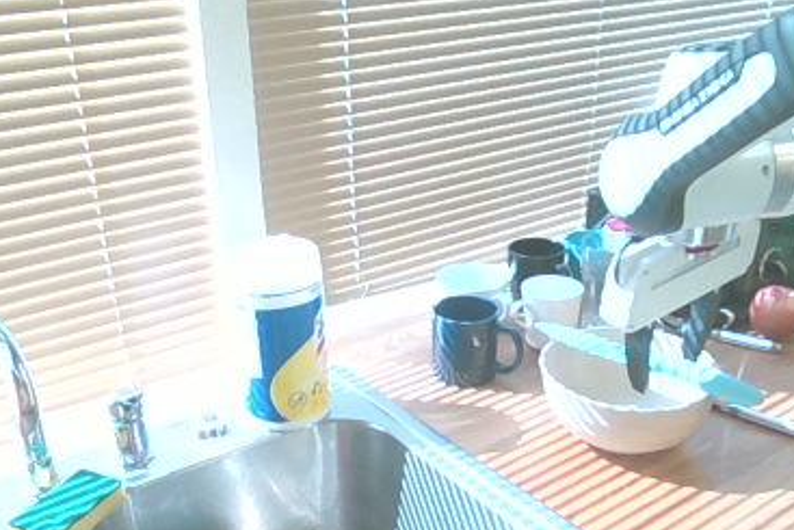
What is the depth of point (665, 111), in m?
0.618
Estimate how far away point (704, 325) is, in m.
0.890
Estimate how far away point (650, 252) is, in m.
0.786
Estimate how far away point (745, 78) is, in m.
0.540
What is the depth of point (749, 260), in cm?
87.4
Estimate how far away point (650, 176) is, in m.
0.640
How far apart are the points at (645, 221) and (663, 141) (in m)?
0.069
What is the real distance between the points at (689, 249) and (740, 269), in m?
0.112
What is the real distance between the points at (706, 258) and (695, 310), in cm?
8.1
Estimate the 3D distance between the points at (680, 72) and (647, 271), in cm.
17.8
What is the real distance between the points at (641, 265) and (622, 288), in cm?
2.8
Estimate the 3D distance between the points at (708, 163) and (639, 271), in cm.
20.0
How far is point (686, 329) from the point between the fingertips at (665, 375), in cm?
5.5
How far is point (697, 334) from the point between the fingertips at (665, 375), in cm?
5.5
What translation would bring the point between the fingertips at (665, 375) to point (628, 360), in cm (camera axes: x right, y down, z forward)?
-5.3, -1.9, -3.7
